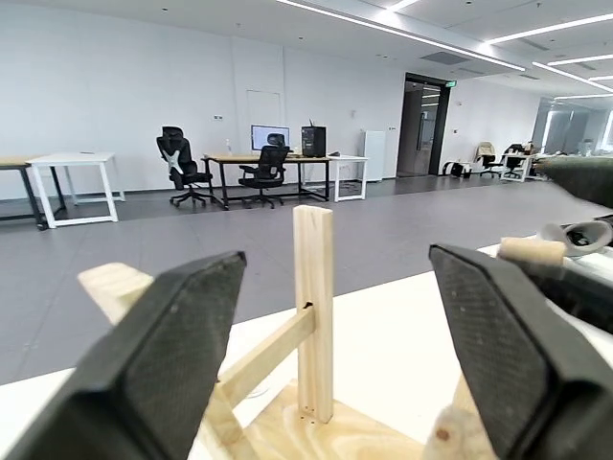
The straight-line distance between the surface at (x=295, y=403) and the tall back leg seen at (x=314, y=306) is 0.14 meters.
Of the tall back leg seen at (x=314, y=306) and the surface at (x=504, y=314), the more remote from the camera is the tall back leg seen at (x=314, y=306).
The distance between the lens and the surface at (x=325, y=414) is 0.30 meters.
